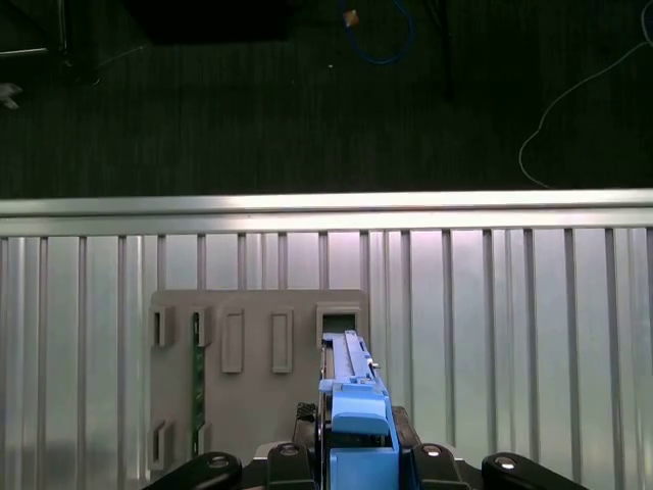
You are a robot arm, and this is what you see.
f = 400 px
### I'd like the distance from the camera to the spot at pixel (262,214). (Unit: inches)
It's about 15.5 in away.

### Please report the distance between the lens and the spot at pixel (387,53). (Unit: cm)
I'd say 125.2 cm.

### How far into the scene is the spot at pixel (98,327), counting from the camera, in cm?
I'd say 39.2 cm.

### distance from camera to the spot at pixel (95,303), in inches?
The spot at pixel (95,303) sits about 15.5 in away.

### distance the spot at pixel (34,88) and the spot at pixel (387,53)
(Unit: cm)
Somewhere around 111.6 cm.

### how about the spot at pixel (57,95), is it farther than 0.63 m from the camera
Yes

